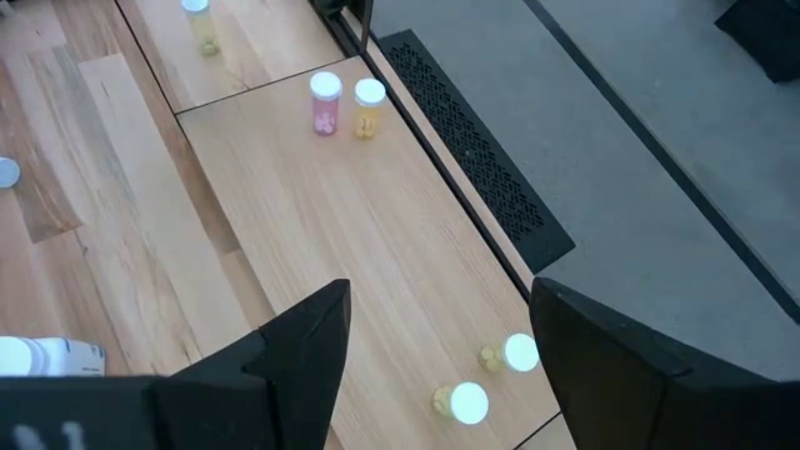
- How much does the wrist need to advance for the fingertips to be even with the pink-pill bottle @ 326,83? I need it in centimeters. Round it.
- The pink-pill bottle @ 326,83 lies ahead of the gripper tips, along the gripper axis, by 28 cm.
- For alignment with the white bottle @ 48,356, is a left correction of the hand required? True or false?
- true
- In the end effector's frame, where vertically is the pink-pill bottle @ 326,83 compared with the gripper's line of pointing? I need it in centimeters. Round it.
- For the arm to point straight at the pink-pill bottle @ 326,83, its up/down shift in the gripper's own frame is 5 cm up.
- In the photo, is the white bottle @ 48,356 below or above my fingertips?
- In the photo, the white bottle @ 48,356 is below the fingertips.
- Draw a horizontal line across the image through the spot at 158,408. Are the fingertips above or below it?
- The fingertips appear above the spot at 158,408 in the image.
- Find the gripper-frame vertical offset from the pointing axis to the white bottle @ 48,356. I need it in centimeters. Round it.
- The up/down offset of the white bottle @ 48,356 from the tool axis, in the gripper's own frame, is 12 cm down.
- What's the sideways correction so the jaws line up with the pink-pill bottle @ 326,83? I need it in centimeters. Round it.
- Relative to the jaws, the side-to-side position of the pink-pill bottle @ 326,83 is 8 cm left.
